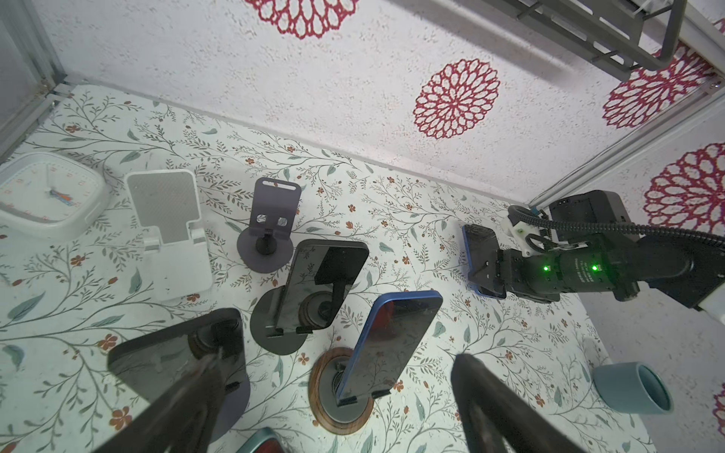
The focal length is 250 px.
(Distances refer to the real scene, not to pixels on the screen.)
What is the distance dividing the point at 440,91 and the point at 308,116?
27.6cm

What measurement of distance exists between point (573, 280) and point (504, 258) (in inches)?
4.16

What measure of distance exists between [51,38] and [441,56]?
653 mm

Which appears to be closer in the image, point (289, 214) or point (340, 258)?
point (340, 258)

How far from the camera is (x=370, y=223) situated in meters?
0.49

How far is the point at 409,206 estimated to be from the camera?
1.824ft

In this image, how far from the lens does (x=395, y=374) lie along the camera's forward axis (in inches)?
10.78

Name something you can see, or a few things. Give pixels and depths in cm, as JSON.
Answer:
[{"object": "empty white stand", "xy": [165, 208], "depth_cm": 28.8}, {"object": "dark phone", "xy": [169, 353], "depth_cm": 14.6}, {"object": "empty grey stand", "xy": [275, 206], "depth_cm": 33.4}, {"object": "blue-grey cup", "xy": [632, 387], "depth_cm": 44.2}, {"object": "blue phone", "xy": [392, 341], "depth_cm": 23.7}, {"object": "black phone", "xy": [313, 282], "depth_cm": 24.9}]

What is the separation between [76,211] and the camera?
0.996 feet

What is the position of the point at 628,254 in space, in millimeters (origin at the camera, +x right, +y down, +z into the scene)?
(324, 32, 289)

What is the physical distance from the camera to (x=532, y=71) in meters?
0.49

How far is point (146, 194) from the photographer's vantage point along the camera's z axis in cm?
27.4

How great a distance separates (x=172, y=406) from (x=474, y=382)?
0.09 m

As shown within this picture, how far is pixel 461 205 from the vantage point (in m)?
0.62

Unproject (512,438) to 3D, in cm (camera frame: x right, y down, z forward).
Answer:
(4.2, 5.1, 6.4)

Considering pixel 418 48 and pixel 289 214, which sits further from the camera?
pixel 418 48

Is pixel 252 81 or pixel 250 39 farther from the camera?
pixel 252 81

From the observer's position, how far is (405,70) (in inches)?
18.81
